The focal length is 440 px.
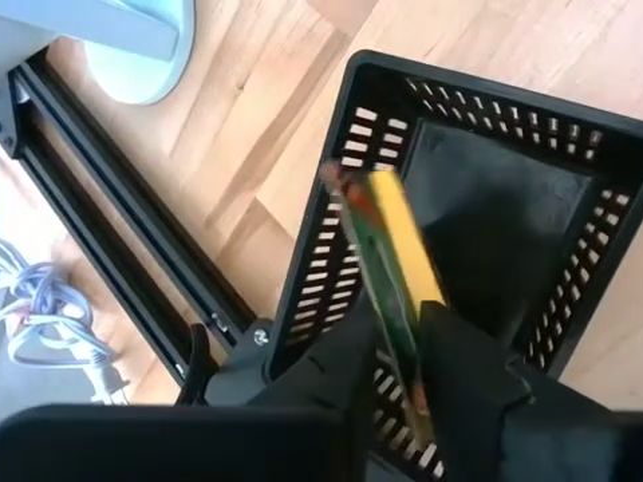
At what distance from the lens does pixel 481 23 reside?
188 mm

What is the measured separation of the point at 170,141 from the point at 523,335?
25.3cm

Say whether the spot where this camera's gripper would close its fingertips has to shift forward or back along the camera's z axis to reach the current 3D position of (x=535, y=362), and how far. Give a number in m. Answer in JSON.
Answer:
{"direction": "forward", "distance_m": 0.063}

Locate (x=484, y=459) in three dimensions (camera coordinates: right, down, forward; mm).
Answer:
(25, 33, 63)

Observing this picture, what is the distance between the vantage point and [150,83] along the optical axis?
29.7 centimetres

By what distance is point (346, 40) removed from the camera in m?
0.23

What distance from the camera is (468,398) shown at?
6.8 cm

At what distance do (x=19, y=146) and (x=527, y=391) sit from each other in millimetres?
425

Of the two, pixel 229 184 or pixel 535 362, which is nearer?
pixel 535 362

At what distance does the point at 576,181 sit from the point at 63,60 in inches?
15.13

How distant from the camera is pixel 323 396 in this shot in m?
0.06

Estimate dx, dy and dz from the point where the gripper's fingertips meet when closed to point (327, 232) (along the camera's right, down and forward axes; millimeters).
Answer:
(-16, -24, 90)

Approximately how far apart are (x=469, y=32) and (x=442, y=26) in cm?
1.4

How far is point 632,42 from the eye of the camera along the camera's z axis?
0.520 feet

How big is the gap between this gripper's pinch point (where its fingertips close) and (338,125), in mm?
94

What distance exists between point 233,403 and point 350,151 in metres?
0.17

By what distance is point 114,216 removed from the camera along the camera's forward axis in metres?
0.34

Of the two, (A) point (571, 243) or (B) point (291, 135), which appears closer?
(A) point (571, 243)

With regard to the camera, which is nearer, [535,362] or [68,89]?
[535,362]

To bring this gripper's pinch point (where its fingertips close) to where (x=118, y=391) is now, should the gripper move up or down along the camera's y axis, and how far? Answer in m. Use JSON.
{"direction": "down", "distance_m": 0.099}

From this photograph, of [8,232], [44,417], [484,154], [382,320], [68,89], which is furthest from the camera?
[8,232]

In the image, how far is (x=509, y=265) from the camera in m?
0.19

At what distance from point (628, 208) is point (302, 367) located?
0.401 ft

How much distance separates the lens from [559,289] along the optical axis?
0.581 feet

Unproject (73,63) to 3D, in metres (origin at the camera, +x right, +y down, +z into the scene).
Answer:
(-0.195, -0.140, 0.356)

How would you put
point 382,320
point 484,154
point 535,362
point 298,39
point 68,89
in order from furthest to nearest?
point 68,89, point 298,39, point 484,154, point 535,362, point 382,320

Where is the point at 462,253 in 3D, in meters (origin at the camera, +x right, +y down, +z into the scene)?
(0.068, 0.006, 0.203)
